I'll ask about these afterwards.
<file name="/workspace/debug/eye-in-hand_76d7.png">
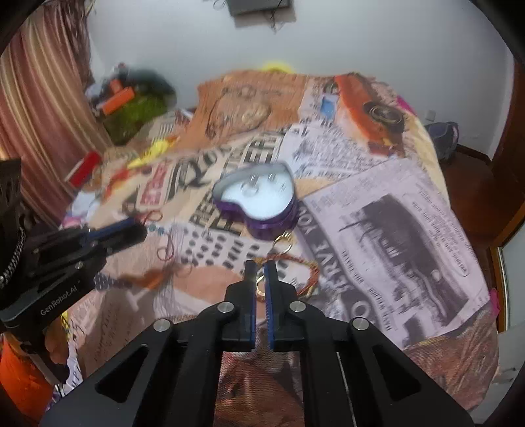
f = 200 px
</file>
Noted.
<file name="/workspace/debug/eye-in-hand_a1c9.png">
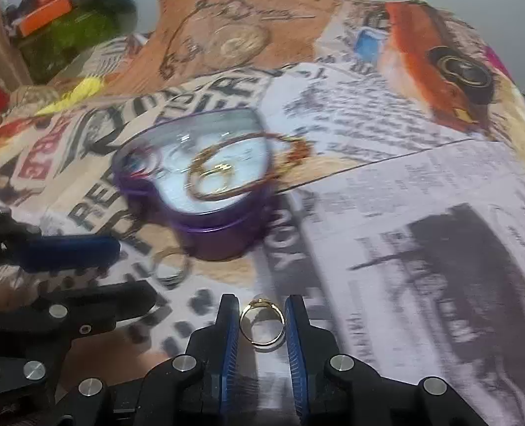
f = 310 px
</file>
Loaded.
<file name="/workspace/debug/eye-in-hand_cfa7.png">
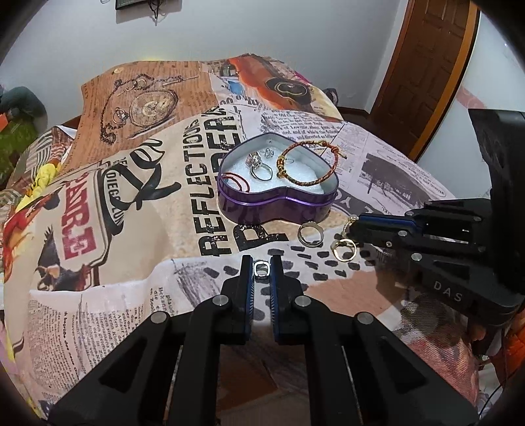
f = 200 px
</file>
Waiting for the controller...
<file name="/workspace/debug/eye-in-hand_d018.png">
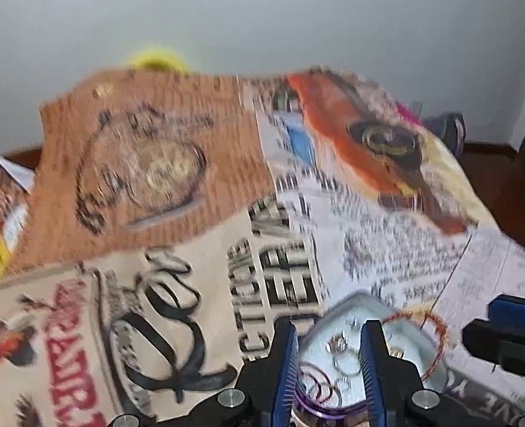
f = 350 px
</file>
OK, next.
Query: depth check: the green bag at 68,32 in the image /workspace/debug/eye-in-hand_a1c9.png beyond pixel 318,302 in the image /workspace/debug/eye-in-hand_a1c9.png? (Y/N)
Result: Y
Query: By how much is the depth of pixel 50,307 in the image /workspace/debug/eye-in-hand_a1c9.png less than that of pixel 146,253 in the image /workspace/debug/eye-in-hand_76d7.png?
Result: 132 mm
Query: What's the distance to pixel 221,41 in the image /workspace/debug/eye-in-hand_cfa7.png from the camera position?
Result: About 937 mm
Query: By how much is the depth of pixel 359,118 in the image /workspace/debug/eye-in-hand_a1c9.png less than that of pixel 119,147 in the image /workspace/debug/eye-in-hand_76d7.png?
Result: 662 mm
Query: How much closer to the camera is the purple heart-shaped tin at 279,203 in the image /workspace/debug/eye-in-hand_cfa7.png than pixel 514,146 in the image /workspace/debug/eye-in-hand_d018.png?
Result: 1651 mm
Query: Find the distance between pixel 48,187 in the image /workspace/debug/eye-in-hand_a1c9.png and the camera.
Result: About 222 mm
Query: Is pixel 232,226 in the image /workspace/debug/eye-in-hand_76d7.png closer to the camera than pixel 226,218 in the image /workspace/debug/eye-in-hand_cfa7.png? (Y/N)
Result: N
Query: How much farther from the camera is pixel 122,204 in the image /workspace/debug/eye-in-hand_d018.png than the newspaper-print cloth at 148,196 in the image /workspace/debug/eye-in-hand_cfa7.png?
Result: 324 mm
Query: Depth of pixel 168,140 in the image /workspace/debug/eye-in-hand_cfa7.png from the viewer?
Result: About 254 mm
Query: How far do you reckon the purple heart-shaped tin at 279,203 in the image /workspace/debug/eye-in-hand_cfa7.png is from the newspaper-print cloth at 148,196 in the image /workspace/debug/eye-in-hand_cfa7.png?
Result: About 116 mm
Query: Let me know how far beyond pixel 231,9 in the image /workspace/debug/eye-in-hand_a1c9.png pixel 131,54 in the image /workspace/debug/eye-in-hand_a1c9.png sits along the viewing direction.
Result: About 348 mm
